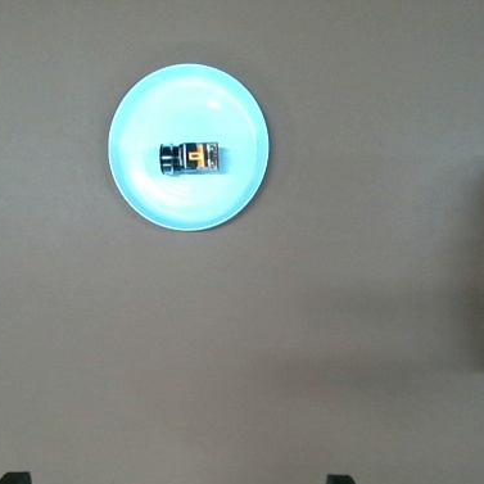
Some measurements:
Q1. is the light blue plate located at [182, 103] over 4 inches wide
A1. Yes

